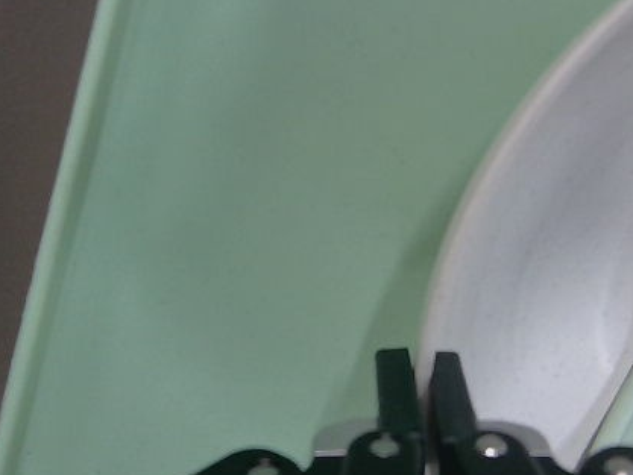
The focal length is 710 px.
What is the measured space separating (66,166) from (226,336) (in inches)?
2.32

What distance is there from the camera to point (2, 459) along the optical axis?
180mm

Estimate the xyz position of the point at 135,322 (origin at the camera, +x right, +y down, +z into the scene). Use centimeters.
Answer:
(-4.4, 2.1, 18.0)

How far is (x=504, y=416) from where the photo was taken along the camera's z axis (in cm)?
18.3

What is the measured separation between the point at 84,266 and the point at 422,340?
3.18 inches

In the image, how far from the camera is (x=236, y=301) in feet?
0.609

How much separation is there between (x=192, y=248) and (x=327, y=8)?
67mm

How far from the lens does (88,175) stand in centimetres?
16.5

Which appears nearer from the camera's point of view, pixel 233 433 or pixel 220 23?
pixel 220 23

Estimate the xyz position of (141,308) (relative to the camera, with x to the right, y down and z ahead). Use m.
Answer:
(-0.043, 0.018, 0.179)

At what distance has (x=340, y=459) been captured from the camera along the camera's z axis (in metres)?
0.111

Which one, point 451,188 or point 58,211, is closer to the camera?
point 58,211

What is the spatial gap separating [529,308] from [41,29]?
0.426ft

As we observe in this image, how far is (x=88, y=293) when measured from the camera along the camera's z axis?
173 millimetres

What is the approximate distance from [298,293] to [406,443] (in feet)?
0.257

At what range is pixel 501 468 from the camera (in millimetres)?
106

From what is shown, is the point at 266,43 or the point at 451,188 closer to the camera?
the point at 266,43

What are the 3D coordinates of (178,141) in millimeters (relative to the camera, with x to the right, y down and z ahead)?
(-32, -22, 168)

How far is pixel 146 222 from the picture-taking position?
172 millimetres

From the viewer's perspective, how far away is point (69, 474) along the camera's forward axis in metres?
0.187

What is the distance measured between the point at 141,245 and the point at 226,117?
0.120 ft
